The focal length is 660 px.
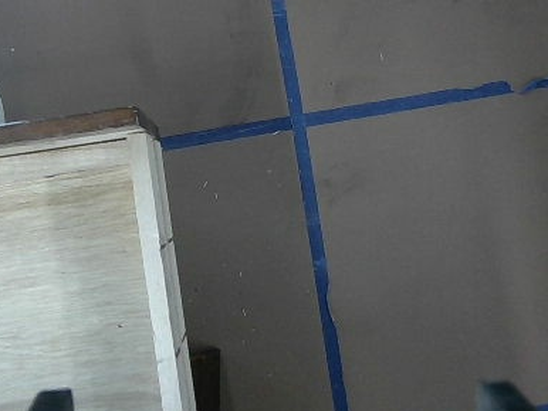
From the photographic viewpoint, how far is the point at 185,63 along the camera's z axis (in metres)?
0.46

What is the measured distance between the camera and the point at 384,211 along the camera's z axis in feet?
1.58

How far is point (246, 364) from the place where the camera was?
488mm

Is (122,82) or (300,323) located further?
(300,323)

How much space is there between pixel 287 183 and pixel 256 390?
15.3 centimetres

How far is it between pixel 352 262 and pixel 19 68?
277 mm

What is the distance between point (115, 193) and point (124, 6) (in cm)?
16.7

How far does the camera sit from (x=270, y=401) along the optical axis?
49.3 centimetres

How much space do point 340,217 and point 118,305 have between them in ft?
0.61

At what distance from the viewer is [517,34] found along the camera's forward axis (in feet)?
1.56

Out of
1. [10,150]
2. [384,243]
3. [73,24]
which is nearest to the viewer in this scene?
[10,150]

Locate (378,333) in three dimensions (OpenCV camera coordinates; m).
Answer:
(0.075, 0.093, 0.493)

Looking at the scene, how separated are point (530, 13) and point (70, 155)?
340 millimetres

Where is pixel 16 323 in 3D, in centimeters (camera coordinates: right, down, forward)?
(-14.0, 6.5, 35.3)

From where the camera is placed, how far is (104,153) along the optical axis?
12.60 inches

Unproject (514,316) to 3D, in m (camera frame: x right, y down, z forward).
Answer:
(0.173, 0.080, 0.499)

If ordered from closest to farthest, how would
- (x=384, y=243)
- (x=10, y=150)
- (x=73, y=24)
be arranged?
(x=10, y=150)
(x=73, y=24)
(x=384, y=243)

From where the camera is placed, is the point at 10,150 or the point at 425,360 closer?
the point at 10,150

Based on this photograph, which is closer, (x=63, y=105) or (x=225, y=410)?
(x=63, y=105)

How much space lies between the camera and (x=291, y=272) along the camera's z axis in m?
0.48

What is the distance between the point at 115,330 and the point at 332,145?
0.677 ft

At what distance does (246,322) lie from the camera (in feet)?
1.59

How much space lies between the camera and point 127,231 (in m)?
0.35
